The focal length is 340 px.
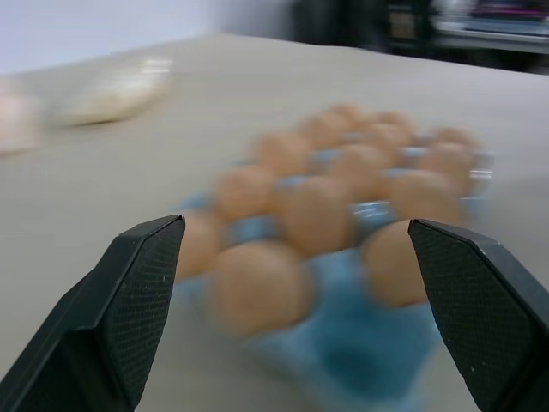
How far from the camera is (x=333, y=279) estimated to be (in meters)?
0.13

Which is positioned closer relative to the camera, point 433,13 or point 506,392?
point 506,392

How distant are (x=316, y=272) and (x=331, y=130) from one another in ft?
0.43

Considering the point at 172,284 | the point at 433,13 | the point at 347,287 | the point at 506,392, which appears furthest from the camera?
the point at 433,13

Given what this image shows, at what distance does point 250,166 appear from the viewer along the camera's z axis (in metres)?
0.20

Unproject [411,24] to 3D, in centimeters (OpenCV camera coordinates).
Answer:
(39.0, -52.1, 95.4)

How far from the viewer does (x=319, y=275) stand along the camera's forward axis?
135mm

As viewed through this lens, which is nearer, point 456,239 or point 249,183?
point 456,239

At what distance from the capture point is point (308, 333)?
0.399 feet

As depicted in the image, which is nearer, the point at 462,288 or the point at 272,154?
the point at 462,288

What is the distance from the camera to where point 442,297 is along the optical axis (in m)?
0.09

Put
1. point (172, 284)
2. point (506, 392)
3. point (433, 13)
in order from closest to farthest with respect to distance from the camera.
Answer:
point (506, 392) < point (172, 284) < point (433, 13)

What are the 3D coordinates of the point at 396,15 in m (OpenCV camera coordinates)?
(0.349, -0.546, 0.955)

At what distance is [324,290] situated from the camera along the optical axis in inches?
5.17

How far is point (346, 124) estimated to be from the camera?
0.25 meters

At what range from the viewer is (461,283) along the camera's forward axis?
0.08 meters

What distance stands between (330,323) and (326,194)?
5.9cm

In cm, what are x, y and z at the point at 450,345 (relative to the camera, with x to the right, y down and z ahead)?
(4.2, 3.3, 8.0)

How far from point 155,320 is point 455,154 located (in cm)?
19.8

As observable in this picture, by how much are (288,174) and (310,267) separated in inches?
2.95

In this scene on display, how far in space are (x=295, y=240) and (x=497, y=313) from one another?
0.10 m

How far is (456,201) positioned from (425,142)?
0.219 ft

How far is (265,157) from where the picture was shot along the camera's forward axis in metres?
0.21
